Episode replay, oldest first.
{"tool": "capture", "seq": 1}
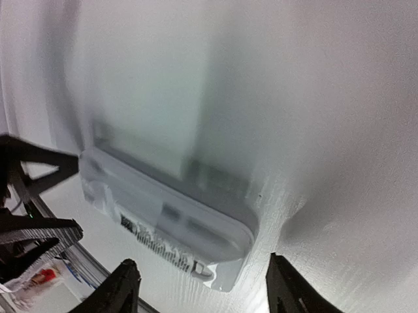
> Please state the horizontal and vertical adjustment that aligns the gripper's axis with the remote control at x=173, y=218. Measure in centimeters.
left by 1.5; up by 1.1
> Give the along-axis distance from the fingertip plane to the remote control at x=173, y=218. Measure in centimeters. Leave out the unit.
2.4
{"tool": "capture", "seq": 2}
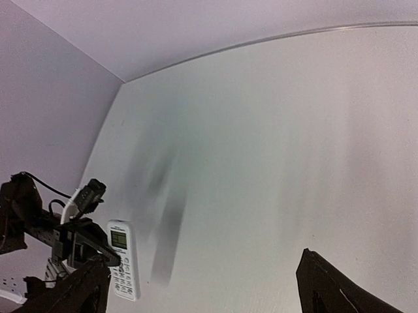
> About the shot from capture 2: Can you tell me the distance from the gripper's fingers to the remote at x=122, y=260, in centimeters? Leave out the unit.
25.1
